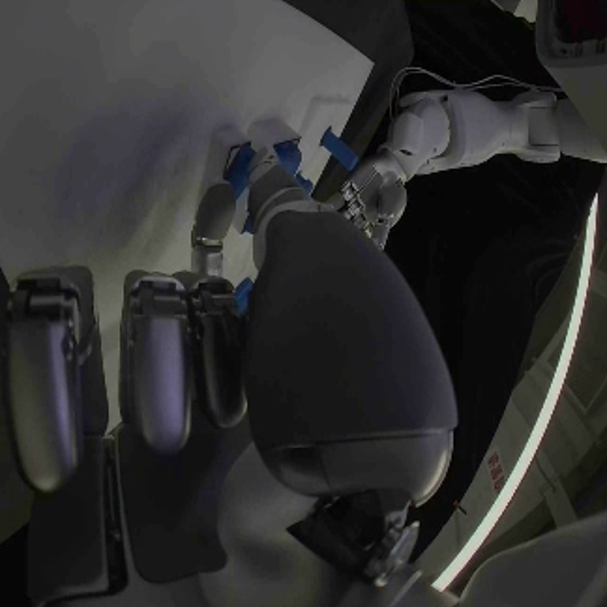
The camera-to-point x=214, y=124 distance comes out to 0.12 m.
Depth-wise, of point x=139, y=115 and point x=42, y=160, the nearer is point x=42, y=160.
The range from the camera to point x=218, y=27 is 0.08 m.
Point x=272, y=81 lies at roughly 0.14 m from the camera.
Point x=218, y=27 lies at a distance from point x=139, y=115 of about 0.05 m.
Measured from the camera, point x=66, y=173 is 0.06 m away.
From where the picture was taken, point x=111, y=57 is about 0.05 m away.
